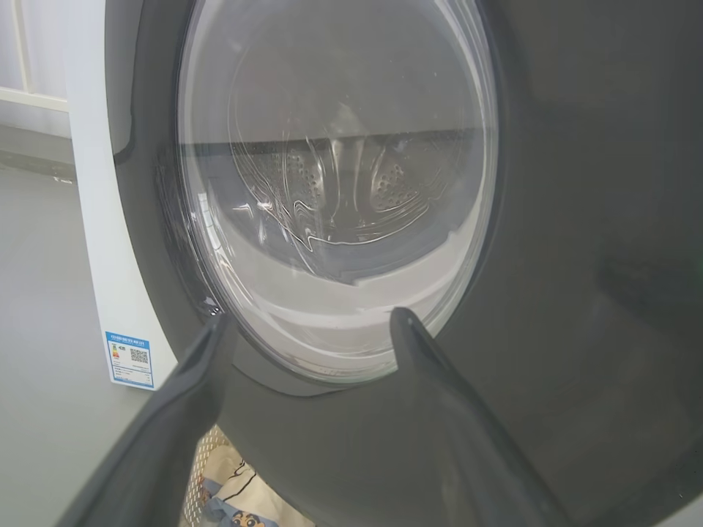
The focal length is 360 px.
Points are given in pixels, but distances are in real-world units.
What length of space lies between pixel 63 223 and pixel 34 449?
0.739m

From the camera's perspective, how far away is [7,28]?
1017 mm

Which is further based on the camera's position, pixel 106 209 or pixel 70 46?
pixel 106 209

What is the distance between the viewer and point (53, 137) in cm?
125.9

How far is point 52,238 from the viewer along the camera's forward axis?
89.1 centimetres

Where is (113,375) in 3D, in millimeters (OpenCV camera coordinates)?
(-388, 184, 543)

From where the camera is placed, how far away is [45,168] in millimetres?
1144

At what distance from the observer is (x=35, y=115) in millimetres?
1219

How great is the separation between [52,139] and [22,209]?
43.6 cm

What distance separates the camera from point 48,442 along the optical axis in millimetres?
462

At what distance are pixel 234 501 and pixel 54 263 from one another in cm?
76.3

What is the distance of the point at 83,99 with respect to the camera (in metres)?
0.354

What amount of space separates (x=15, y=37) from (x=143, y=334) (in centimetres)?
123.6

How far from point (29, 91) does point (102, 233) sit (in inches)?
45.94

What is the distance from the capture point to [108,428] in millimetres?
504

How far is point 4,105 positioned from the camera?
1.188m

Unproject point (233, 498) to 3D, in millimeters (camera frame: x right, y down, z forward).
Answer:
(-138, 276, 394)

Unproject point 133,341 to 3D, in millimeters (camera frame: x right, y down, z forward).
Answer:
(-328, 118, 507)

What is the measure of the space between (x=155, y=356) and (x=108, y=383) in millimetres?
142
